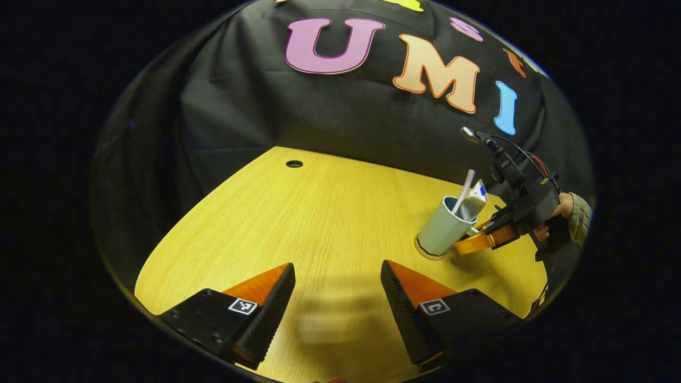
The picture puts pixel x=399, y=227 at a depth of 14 in.
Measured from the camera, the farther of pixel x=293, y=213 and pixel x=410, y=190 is pixel x=410, y=190.
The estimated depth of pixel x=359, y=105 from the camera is 19 in.
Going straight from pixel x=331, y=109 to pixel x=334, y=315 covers 23 in.
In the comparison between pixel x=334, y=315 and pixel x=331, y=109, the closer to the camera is pixel x=334, y=315.
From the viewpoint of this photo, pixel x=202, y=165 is 22 in away.
